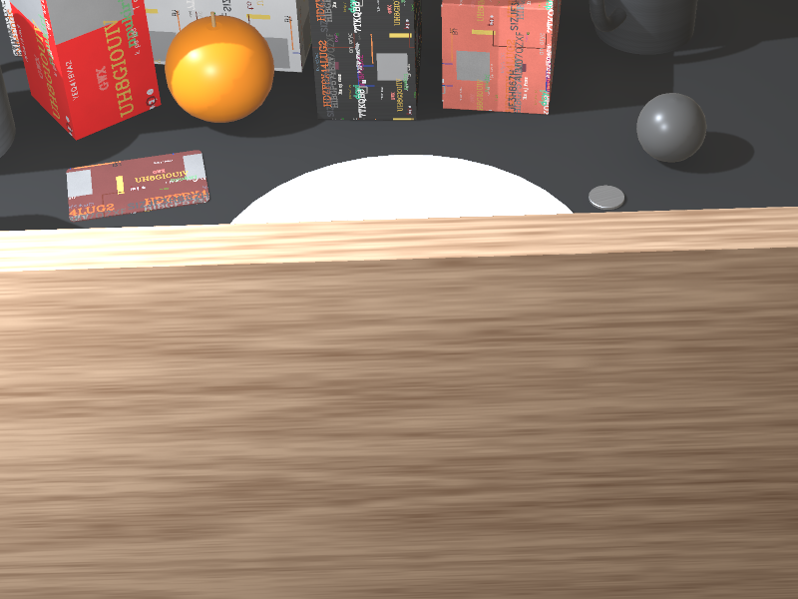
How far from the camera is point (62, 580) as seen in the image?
590 millimetres

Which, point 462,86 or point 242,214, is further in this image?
point 462,86

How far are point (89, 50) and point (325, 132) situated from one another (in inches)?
6.22

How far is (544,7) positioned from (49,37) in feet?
1.008

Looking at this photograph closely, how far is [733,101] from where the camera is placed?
1000 millimetres

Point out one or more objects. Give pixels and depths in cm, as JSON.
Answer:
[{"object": "ball", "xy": [671, 127], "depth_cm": 92.4}, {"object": "box", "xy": [499, 54], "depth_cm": 96.9}]

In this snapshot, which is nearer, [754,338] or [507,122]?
[754,338]

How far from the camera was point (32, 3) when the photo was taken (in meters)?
0.942

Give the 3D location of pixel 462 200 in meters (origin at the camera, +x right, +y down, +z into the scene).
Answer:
(0.038, -0.060, 0.916)

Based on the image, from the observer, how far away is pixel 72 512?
1.845ft

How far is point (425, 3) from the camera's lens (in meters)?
1.100

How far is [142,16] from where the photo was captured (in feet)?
3.172

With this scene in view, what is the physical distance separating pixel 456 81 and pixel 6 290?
544mm

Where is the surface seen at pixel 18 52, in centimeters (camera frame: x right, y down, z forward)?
(-26.6, -17.2, 106.2)

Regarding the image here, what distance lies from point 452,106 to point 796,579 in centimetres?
48.5

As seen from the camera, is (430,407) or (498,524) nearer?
(430,407)

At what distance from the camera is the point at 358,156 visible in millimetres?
969

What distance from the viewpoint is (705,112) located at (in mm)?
992
